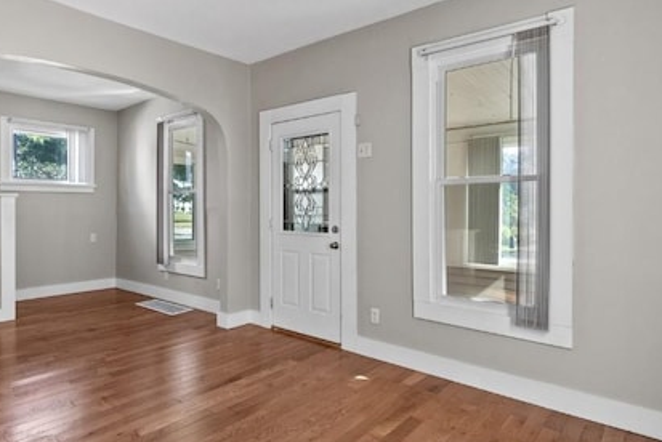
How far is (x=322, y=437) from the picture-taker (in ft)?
8.01

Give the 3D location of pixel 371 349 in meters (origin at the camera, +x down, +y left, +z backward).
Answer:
(1.06, -0.30, -3.80)

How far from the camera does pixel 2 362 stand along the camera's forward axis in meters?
3.14

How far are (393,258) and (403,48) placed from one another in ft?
5.39

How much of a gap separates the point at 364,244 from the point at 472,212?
883mm

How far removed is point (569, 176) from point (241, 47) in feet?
9.48

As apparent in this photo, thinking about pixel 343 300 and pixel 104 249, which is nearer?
pixel 343 300

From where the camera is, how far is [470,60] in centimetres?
332

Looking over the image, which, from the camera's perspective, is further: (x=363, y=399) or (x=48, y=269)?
(x=48, y=269)

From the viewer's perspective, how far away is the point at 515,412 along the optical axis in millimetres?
2948

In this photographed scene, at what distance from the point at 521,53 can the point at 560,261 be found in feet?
4.40

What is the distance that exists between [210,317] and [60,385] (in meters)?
2.07

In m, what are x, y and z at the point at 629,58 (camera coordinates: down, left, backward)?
(-0.91, -1.63, -2.79)

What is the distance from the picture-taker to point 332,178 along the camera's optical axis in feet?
13.2

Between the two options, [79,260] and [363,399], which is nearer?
[363,399]

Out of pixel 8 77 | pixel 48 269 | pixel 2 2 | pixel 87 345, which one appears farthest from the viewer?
pixel 48 269

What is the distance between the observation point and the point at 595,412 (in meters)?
2.90

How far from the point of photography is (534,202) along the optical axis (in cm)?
304

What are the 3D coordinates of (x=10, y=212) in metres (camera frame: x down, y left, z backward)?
(-0.09, 3.38, -4.23)

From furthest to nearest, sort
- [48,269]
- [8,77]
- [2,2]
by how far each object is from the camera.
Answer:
[48,269], [8,77], [2,2]

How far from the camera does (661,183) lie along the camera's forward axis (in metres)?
2.73

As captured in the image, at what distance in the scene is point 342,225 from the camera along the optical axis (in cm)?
395

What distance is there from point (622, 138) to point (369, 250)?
1797 mm
